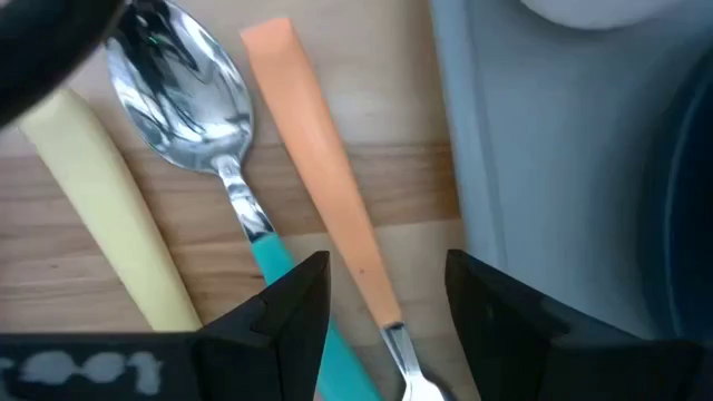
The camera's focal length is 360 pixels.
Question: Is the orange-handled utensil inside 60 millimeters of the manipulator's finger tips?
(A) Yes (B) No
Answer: (A)

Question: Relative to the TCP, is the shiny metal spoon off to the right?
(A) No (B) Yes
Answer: (A)

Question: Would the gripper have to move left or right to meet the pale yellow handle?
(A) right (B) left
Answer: (B)

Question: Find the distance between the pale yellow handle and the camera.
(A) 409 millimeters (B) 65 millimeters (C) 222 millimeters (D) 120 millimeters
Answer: (D)

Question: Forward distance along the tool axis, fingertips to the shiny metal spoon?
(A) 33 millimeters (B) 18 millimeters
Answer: (A)

